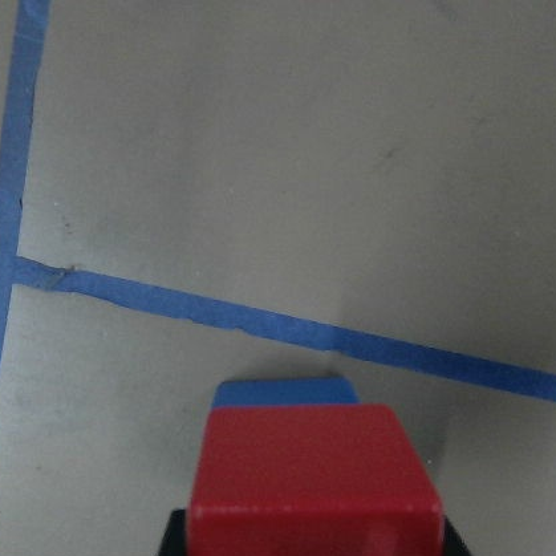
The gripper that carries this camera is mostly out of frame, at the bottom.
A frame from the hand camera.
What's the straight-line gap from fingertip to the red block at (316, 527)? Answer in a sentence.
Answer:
Right now, the red block at (316, 527) is 32 mm from the gripper tips.
